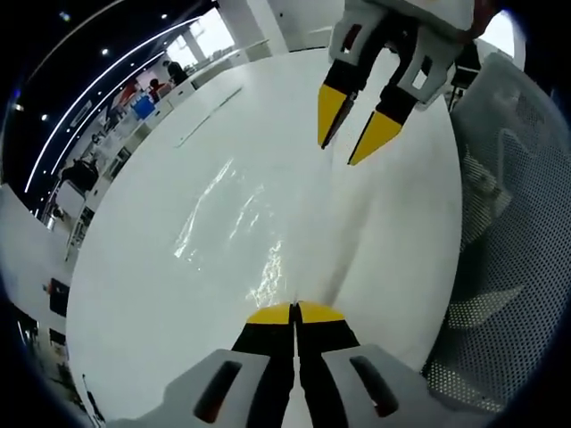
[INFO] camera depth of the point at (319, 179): 22 cm
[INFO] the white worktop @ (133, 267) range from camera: 25 cm
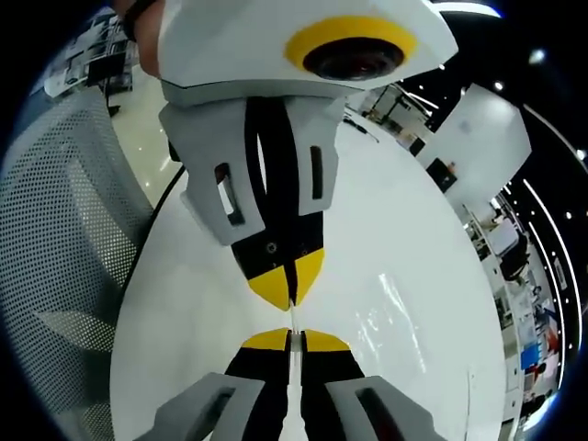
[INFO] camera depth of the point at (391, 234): 35 cm
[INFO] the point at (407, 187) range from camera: 58 cm
